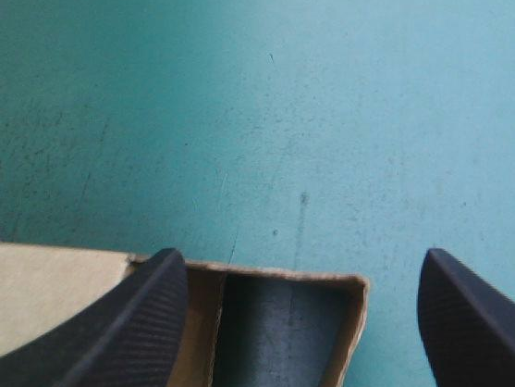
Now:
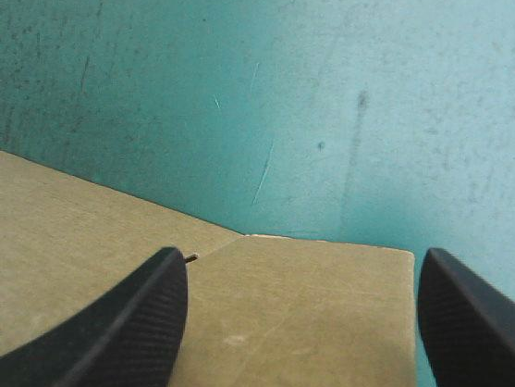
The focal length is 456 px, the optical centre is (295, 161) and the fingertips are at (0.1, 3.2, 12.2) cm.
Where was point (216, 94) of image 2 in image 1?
[194, 198]
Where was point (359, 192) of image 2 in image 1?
[304, 266]
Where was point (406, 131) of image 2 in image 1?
[335, 219]
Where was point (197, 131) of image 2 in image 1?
[178, 226]
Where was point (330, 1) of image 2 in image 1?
[278, 131]
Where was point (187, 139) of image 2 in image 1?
[169, 232]
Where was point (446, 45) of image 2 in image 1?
[358, 160]
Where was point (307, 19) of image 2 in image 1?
[262, 144]
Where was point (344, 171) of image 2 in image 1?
[293, 251]
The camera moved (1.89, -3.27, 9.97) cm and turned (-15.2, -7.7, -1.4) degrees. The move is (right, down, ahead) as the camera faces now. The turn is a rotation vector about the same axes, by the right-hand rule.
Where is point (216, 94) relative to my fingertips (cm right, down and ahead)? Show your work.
In image 1: (194, 198)
Lens distortion: small
Without the rotation = (194, 198) rotated by (15.2, 7.7, 1.4) degrees = (257, 75)
Disparity in x = 257 - 216 = 41 px
Pixels from centre = 257 - 295 = -38 px
Depth = (focal length × move right - pixels from centre × move ahead) / disparity = (456 × 1.89 - (-38) × 9.97) / 41 = (861.84 - (-378.86)) / 41 = 1240.7 / 41 = 30.3 cm
Right of the camera = (x - centre x) × depth / focal length = (216 - 295) × 30.3 / 456 = -5.2 cm
Down from the camera = (y - centre y) × depth / focal length = (94 - 161) × 30.3 / 456 = -4.5 cm
Offset = (right, down, depth) - fingertips = (-5.2, -4.5, 30.3) - (0.1, 3.2, 12.2) = (-5.3, -7.7, 18.1) cm
Would closing now pinch that exact spot? no
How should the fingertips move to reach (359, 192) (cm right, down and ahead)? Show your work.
In image 1: (304, 266)
Lens distortion: small
Without the rotation = (304, 266) rotated by (15.2, 7.7, 1.4) degrees = (364, 144)
Disparity in y = 144 - 192 = -48 px
Pixels from centre = 144 - 161 = -17 px
Depth = (focal length × move down - pixels from centre × move ahead) / disparity = (456 × (-3.27) - (-17) × 9.97) / (-48) = (-1491.12 - (-169.49)) / (-48) = -1321.63 / (-48) = 27.5 cm
Right of the camera = (x - centre x) × depth / focal length = (359 - 295) × 27.5 / 456 = 3.9 cm
Down from the camera = (y - centre y) × depth / focal length = (192 - 161) × 27.5 / 456 = 1.9 cm
Offset = (right, down, depth) - fingertips = (3.9, 1.9, 27.5) - (0.1, 3.2, 12.2) = (3.8, -1.3, 15.3) cm
Would closing now pinch that exact spot? no
